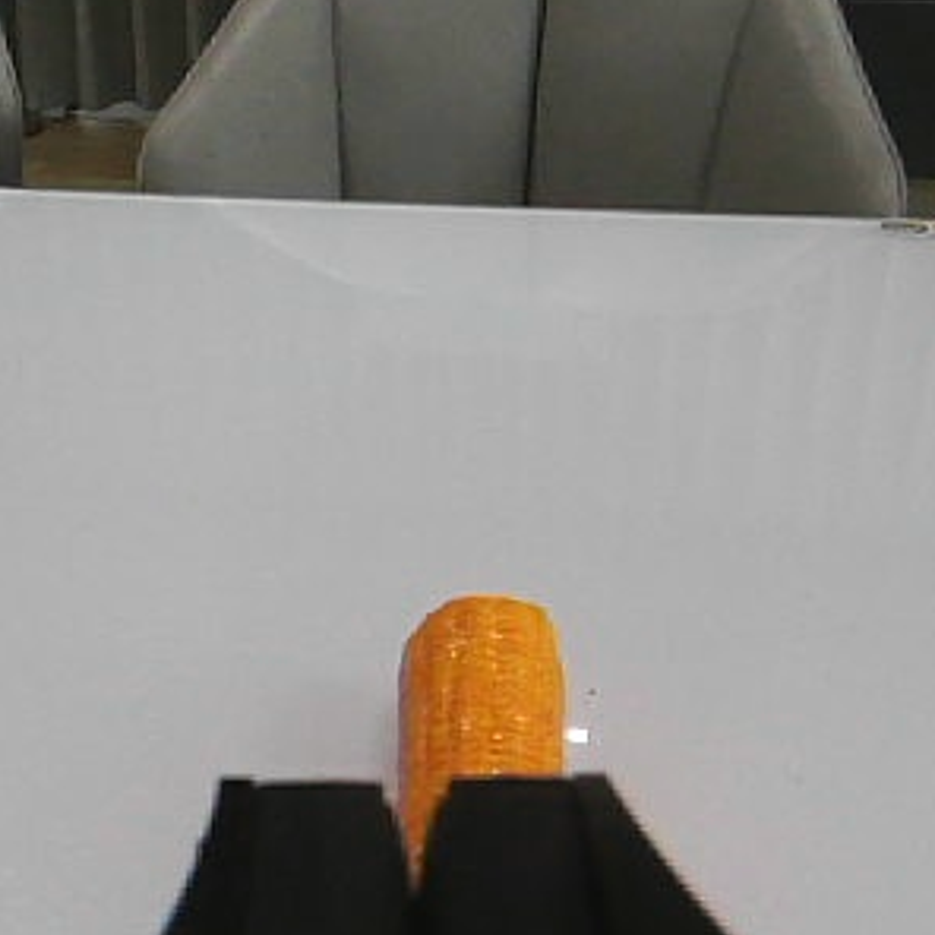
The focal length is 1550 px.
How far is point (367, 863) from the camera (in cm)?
10.7
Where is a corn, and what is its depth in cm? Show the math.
Location: (478, 690)
Endpoints: (399, 739), (567, 739)
Apparent size = 567 − 399 = 168 px
Actual size ≈ 4.0 cm
Distance = focal length × actual size / apparent size = 1550 × 4.0 / 168 = 36.9 cm
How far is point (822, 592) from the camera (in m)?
0.507
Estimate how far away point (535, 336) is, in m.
0.714
